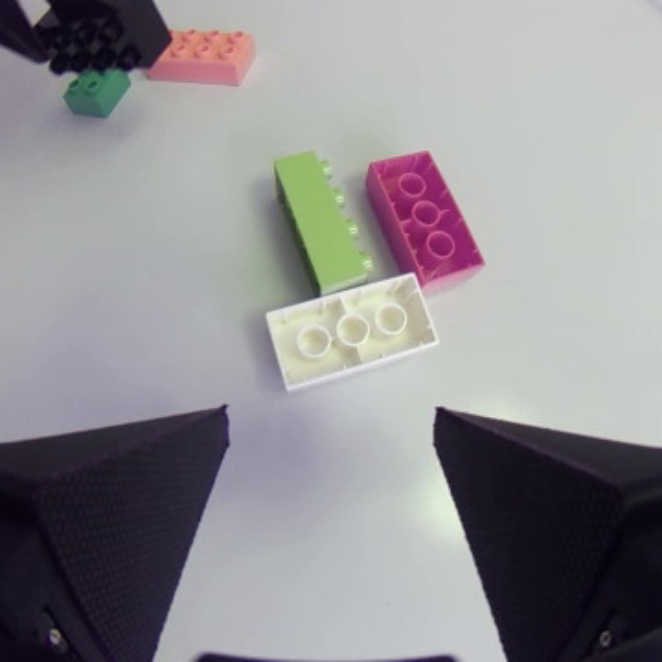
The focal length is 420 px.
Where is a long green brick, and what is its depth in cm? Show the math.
Position in the image: (339, 263)
Endpoints: (294, 232), (341, 212)
Size in the image = sqrt((341 - 294)^2 + (232 - 212)^2) = 51 px
True size ≈ 2.1 cm
Distance from the camera = focal length * true size / size in the image = 420 * 2.1 / 51 = 17.3 cm
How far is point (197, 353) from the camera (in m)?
0.18
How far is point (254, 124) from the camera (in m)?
0.21
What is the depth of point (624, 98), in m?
0.25
